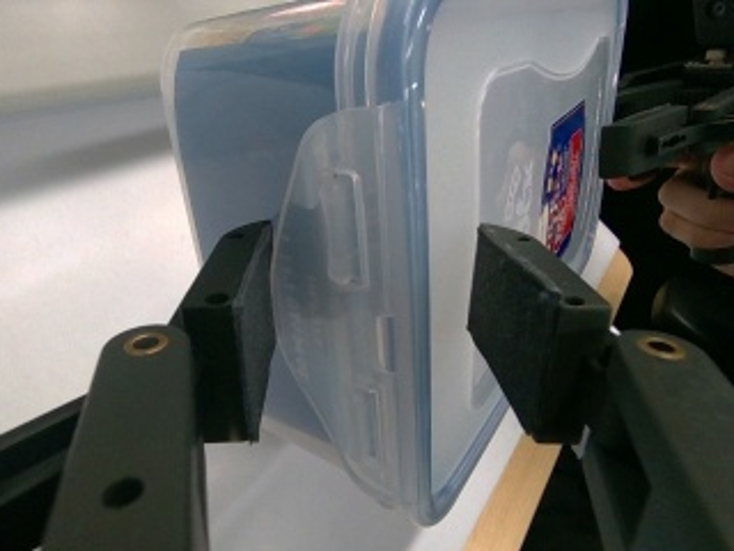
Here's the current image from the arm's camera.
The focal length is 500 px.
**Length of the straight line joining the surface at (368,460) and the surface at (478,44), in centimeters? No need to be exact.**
Straight line: 11 cm.

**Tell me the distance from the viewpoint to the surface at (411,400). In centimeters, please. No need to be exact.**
I'd estimate 11 cm.

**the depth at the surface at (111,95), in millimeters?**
It's 242 mm away.

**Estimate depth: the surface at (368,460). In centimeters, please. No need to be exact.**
Depth: 14 cm.

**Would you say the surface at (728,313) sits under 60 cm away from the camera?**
Yes

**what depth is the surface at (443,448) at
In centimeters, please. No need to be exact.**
Close to 15 cm.

